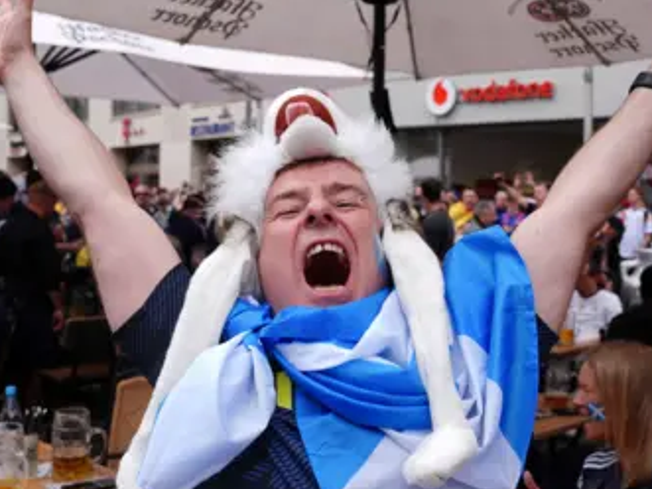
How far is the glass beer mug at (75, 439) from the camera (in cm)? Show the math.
Edges: (71, 406), (74, 481)
Actual size ≈ 27.0 cm
Size in the image = √((74 - 71)² + (481 - 406)²) = 75 px
Focal length ≈ 910 px
Distance from the camera = focal length × actual size / size in the image = 910 × 27.0 / 75 = 327.6 cm
